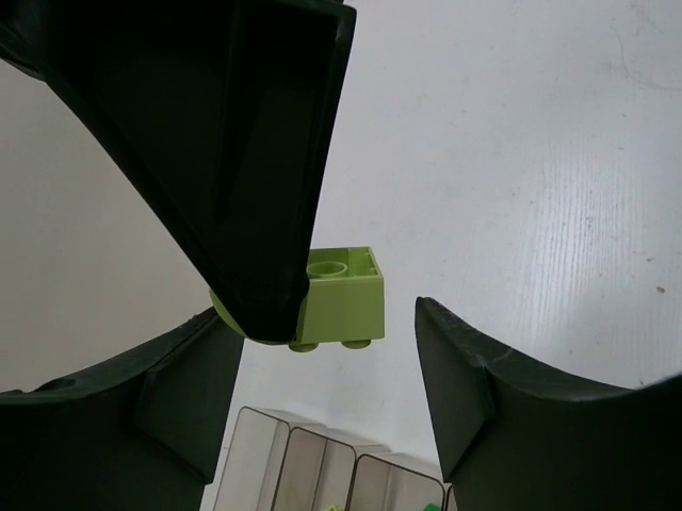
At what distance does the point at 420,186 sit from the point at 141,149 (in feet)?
1.329

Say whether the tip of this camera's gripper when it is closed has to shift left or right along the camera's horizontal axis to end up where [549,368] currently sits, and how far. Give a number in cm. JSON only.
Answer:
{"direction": "right", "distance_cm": 4.6}

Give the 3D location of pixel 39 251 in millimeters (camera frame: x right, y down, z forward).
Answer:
(-307, -10, 416)

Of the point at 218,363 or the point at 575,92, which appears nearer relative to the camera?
the point at 218,363

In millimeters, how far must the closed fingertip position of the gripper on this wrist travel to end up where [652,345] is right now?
277

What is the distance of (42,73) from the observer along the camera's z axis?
0.083 meters

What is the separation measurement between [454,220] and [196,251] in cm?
36.4

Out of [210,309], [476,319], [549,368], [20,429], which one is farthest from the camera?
[476,319]

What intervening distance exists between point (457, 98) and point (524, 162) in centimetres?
12.8

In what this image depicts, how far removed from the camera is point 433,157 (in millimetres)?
475

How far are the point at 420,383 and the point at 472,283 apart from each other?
107mm

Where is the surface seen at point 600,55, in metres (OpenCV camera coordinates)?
(0.246, -0.197, 0.395)

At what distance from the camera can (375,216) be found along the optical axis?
1.626ft

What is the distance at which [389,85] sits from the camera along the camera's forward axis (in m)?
0.560

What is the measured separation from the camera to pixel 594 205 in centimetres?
35.4

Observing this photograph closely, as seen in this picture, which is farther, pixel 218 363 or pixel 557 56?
pixel 557 56

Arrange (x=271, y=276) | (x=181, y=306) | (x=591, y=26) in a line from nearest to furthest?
1. (x=271, y=276)
2. (x=591, y=26)
3. (x=181, y=306)

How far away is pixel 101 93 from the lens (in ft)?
0.290

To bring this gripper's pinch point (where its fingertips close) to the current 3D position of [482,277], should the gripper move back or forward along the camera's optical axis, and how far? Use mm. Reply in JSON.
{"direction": "forward", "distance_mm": 243}

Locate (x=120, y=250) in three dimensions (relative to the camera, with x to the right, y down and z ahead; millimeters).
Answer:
(-257, -12, 478)

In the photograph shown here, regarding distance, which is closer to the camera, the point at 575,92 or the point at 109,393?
the point at 109,393

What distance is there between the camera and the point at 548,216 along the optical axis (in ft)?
1.228

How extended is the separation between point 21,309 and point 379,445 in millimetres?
374

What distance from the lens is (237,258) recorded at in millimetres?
102

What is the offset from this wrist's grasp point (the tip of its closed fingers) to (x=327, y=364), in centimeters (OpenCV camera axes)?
(-1.2, 9.9, 31.5)

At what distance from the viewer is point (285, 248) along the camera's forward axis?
103 mm

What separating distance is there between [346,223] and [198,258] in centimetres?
42.3
